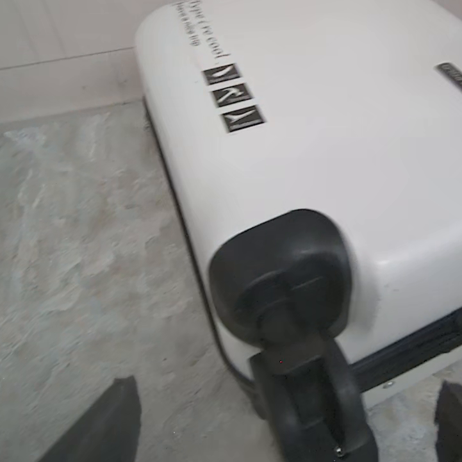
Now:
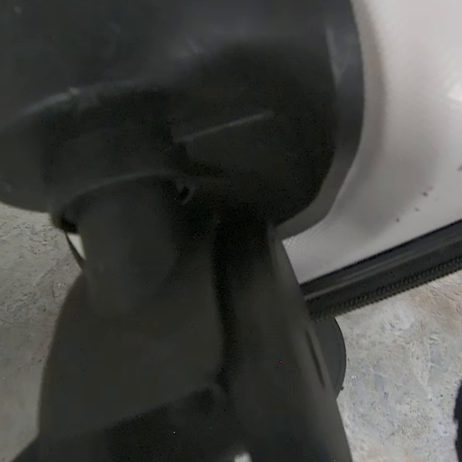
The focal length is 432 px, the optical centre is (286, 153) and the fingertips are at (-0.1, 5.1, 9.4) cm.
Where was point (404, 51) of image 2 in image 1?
[360, 250]
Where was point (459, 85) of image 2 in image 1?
[378, 259]
